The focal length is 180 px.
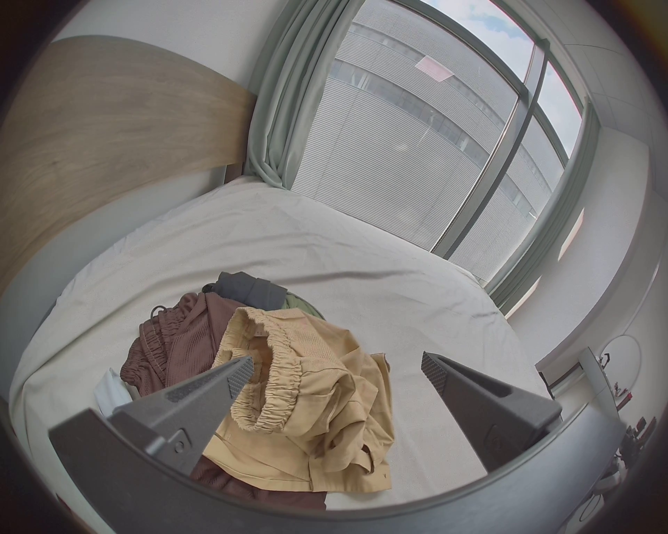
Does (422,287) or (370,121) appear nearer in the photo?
(422,287)

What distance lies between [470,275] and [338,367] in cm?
171.8

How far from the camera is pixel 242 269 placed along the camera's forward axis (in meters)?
0.402

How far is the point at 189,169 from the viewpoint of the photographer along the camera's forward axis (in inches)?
19.84

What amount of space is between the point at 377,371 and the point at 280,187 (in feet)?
3.481

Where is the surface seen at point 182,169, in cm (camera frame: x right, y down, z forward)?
(-53.2, -34.5, 46.9)

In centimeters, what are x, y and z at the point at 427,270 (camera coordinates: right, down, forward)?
(51.8, 2.3, 93.1)

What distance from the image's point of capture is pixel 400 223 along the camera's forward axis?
1322 millimetres

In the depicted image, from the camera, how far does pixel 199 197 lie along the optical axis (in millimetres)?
591

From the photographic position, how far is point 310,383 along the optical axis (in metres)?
0.149

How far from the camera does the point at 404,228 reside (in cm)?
134.3

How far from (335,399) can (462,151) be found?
5.247 feet

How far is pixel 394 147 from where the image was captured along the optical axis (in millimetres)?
1023

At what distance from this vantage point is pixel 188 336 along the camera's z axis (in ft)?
0.616

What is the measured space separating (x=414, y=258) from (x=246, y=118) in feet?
3.953

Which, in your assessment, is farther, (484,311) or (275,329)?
(484,311)

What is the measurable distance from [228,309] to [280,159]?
0.966 metres

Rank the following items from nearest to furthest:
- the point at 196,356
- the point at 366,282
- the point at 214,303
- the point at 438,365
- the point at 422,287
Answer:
the point at 438,365
the point at 196,356
the point at 214,303
the point at 366,282
the point at 422,287

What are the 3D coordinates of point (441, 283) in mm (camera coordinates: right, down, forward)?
(578, 87, 877)

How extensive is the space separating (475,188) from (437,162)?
413 mm

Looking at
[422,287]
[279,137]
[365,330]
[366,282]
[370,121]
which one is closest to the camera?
[365,330]

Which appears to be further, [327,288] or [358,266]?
[358,266]

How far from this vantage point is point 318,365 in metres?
0.167
